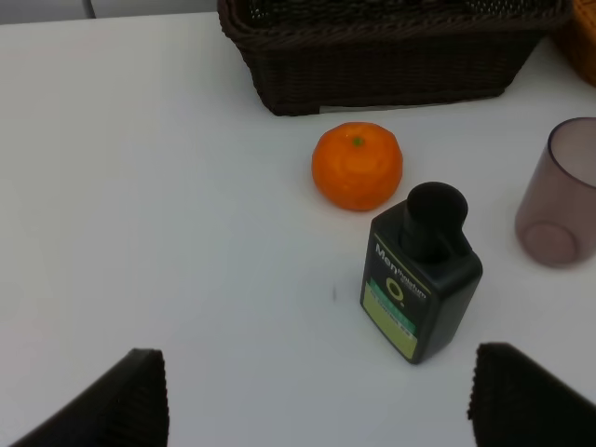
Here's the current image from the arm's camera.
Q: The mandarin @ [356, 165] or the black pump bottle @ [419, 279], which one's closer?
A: the black pump bottle
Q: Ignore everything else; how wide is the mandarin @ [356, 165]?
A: Looks like 7.2 cm.
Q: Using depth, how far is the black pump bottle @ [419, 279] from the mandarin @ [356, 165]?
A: My estimate is 14.3 cm.
